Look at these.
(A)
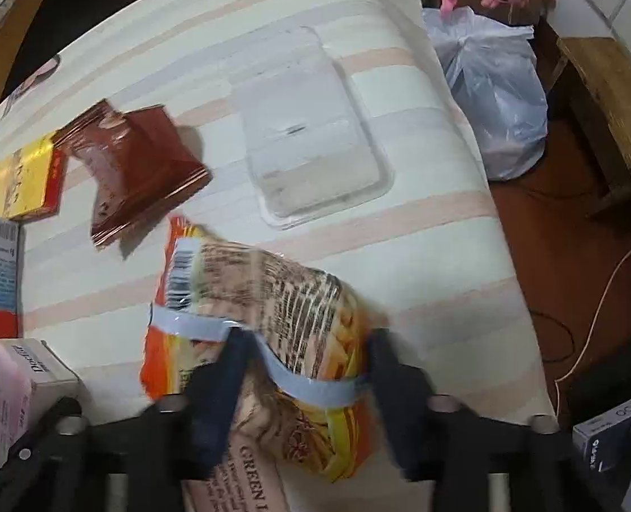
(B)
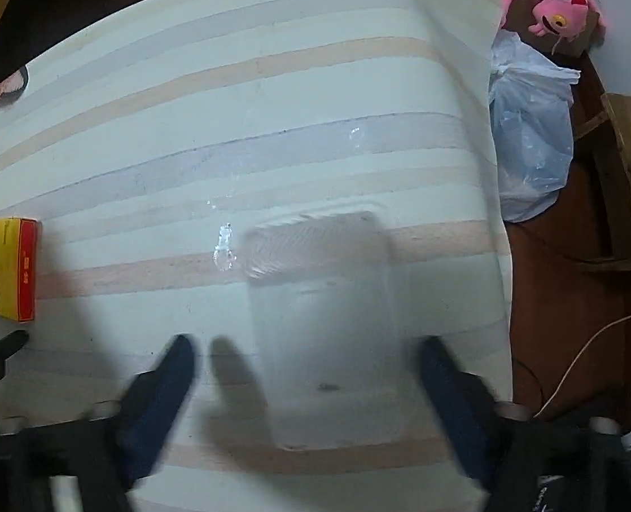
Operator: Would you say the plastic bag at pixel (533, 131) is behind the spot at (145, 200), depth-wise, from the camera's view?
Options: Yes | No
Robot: Yes
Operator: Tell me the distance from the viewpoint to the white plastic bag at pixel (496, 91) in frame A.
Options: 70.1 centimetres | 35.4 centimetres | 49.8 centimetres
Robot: 49.8 centimetres
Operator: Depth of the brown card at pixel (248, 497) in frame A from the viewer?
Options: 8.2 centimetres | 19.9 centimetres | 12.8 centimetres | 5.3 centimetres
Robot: 12.8 centimetres
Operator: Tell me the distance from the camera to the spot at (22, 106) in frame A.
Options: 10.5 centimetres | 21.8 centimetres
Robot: 21.8 centimetres
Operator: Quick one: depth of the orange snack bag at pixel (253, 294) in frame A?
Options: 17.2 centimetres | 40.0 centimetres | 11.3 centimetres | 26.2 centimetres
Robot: 11.3 centimetres
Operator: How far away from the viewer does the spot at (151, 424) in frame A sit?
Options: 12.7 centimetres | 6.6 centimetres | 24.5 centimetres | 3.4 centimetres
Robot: 6.6 centimetres
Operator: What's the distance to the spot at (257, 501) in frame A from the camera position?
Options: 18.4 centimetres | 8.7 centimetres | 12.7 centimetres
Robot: 12.7 centimetres
